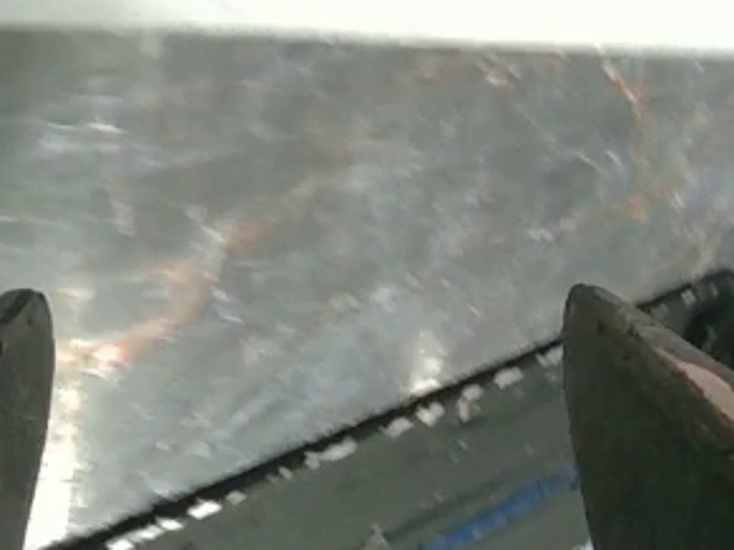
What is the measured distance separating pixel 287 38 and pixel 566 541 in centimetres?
28.4

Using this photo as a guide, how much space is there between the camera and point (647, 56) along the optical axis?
0.905 feet

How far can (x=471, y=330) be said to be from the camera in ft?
0.930

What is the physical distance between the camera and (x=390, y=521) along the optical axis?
12.08 inches

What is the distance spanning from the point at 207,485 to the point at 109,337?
58 mm

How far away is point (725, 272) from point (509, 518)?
0.123 m

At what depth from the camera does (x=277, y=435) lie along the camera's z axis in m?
0.244

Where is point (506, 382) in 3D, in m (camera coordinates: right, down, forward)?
(0.039, 0.030, 0.313)

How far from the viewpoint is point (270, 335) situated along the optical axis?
22.4 cm

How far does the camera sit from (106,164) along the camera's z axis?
0.554 feet

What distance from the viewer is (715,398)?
106 mm

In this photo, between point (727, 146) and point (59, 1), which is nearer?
point (59, 1)

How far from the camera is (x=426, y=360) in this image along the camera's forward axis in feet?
0.904

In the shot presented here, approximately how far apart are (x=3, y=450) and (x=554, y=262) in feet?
0.643

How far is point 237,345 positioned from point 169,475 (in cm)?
3.1

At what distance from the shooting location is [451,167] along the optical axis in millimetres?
239

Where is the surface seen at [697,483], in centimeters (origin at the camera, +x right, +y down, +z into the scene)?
(2.9, 1.8, 10.0)

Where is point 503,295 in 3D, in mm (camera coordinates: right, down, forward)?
(35, 5, 286)

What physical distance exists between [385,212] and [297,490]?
7.5cm
